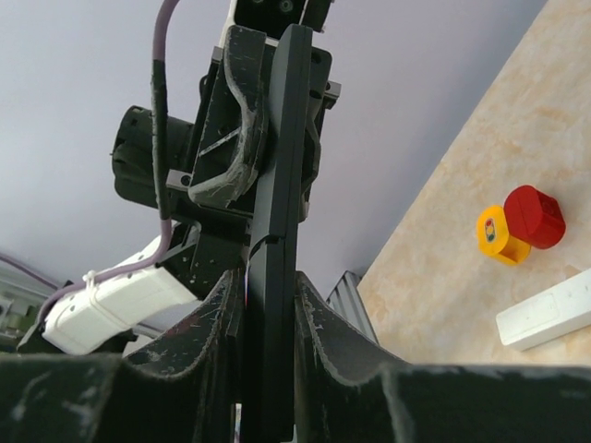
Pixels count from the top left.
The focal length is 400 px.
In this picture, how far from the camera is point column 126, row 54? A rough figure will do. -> 60 centimetres
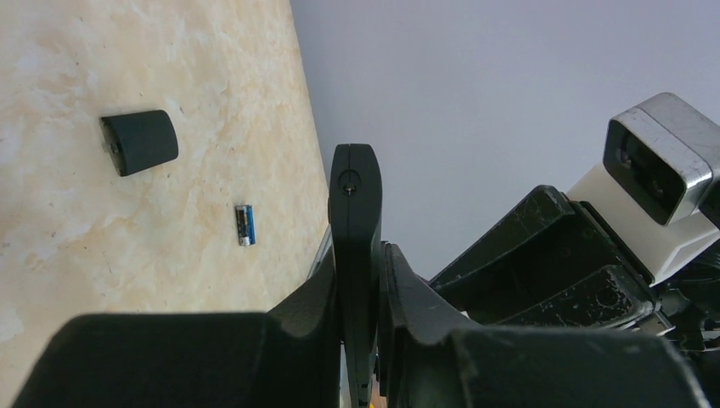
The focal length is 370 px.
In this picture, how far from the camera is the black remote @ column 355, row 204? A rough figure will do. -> 9 centimetres
